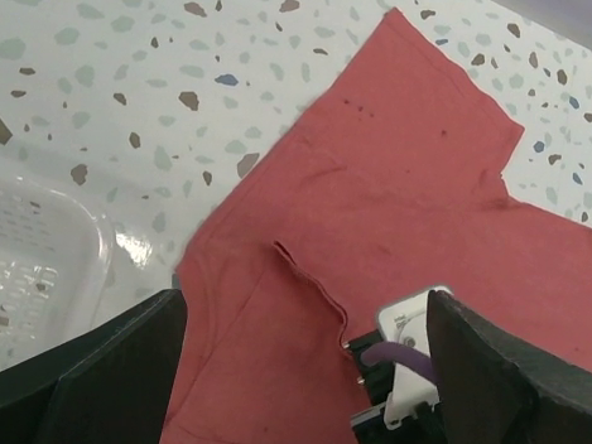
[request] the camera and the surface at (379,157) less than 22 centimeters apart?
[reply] Nope
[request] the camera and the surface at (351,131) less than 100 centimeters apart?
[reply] Yep
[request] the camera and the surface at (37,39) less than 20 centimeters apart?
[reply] Nope
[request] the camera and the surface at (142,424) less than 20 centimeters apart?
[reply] Yep
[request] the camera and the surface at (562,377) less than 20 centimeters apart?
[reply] Yep
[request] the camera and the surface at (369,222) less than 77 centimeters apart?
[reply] Yep
